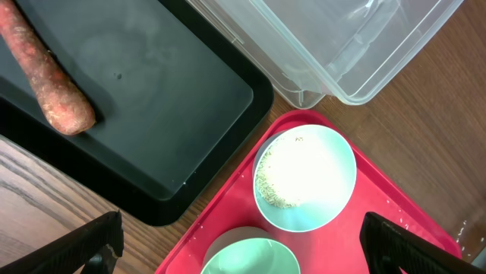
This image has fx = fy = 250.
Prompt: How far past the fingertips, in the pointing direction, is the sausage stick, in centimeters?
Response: 13.0 cm.

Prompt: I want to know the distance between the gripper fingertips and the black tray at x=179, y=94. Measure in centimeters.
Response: 19.6 cm.

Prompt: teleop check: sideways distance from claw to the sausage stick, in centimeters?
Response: Left: 15.3 cm.

